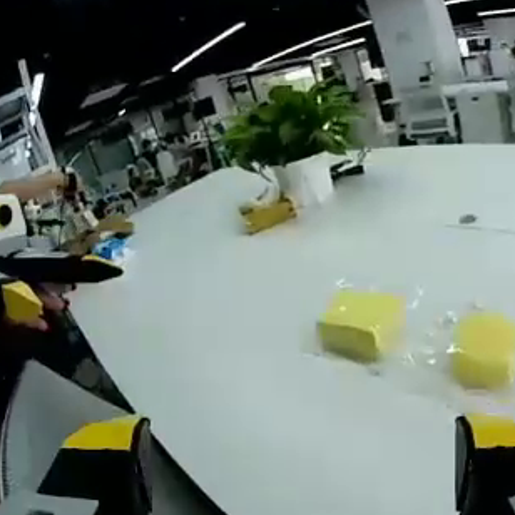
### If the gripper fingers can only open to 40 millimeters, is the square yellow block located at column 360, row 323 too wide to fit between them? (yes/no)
Yes

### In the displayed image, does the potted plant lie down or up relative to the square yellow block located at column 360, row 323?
up

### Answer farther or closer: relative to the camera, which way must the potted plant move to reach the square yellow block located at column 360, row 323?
closer

